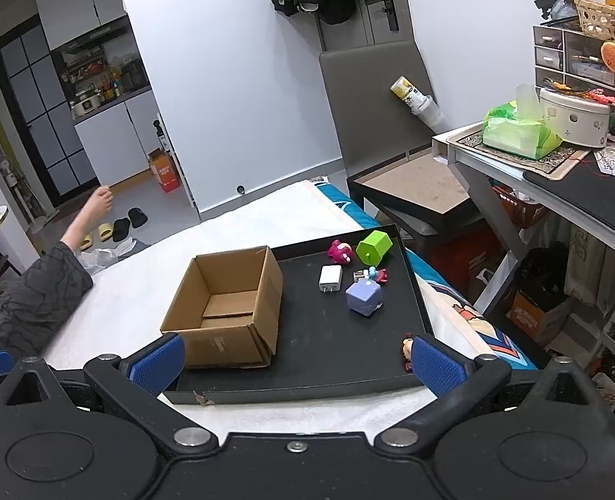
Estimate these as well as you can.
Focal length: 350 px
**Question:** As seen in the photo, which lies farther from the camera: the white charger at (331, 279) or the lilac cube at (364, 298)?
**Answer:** white charger

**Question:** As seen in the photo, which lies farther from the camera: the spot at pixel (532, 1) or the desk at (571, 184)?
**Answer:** spot at pixel (532, 1)

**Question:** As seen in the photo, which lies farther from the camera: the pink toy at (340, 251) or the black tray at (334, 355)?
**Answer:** pink toy

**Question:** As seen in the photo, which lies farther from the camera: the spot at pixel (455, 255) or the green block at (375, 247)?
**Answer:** spot at pixel (455, 255)

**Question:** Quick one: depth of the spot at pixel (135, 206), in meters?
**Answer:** 2.374

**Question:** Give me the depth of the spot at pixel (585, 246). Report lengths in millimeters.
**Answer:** 571

